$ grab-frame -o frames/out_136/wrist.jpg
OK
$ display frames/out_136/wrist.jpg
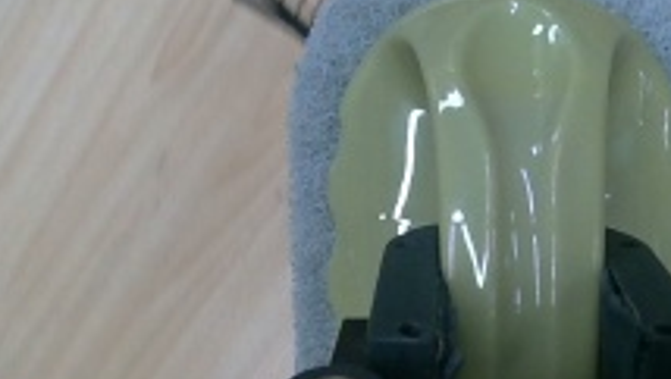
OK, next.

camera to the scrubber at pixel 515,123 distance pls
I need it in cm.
8.5 centimeters.
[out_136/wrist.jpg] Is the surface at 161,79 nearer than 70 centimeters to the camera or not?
Yes.
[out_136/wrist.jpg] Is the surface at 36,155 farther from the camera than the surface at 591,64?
Yes.
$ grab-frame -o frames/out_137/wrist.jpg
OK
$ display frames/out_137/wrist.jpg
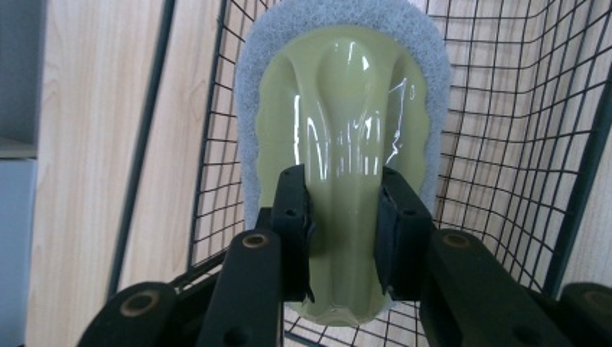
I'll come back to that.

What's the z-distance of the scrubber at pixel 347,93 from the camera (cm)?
8.5 centimeters.
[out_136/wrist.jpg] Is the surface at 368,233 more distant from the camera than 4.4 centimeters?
Yes.
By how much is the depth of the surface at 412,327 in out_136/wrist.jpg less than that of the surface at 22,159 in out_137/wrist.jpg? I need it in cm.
101.4 centimeters.
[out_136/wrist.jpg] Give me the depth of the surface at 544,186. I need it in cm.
8.4 centimeters.
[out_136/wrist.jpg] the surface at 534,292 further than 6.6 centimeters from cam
Yes.
